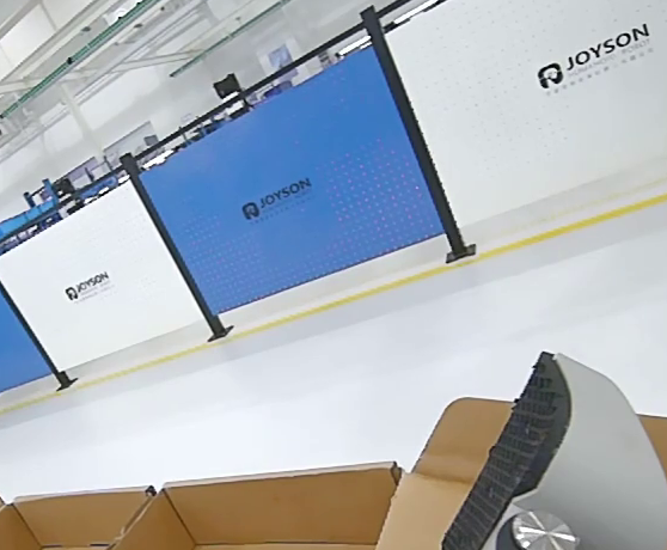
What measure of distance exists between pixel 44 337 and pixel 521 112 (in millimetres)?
2718

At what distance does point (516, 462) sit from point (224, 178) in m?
2.66

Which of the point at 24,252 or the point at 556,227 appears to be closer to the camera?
the point at 556,227

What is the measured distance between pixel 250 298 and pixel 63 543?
2341 mm

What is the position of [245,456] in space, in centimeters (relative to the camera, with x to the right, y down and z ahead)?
(-27.8, 58.2, 184.7)

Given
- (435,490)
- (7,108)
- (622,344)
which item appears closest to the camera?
(435,490)

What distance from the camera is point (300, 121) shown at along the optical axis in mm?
2528

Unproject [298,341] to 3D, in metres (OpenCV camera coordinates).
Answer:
(-0.144, 0.273, 2.559)

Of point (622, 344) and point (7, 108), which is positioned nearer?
point (622, 344)

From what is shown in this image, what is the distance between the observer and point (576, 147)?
250.4cm

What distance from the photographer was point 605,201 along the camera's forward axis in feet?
8.45

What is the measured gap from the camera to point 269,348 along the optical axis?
2.65m

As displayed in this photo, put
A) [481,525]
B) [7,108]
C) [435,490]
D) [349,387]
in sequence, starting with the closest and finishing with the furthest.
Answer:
[481,525] < [435,490] < [349,387] < [7,108]

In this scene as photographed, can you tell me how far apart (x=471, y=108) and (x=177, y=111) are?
10.726 feet

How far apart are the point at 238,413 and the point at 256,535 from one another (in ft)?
5.76

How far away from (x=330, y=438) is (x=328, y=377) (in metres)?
0.40

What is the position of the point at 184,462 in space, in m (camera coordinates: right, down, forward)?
(-0.518, 0.651, 1.971)

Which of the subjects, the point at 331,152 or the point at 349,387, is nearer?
the point at 349,387

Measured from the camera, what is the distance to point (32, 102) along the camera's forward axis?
470.0 centimetres

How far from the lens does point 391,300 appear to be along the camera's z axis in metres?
2.56

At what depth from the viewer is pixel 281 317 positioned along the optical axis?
9.620 ft

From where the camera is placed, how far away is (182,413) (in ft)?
7.75

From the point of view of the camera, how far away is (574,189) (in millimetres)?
2575
